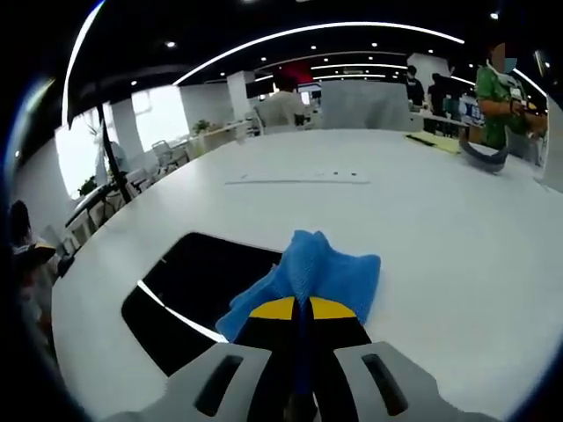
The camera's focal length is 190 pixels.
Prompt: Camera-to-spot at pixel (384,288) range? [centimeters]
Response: 13

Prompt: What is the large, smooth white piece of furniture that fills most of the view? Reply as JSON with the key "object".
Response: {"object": "table"}

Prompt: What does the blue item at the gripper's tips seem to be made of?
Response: Soft fabric

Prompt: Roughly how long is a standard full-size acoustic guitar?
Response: About 1 metre

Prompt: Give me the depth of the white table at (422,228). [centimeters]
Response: 18

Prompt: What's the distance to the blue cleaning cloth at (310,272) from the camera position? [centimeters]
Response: 12

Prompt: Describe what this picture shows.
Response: A gripper with yellow and black tips is at a blue cloth beside a flat black item on a white table, in a bright open room with people in the background.

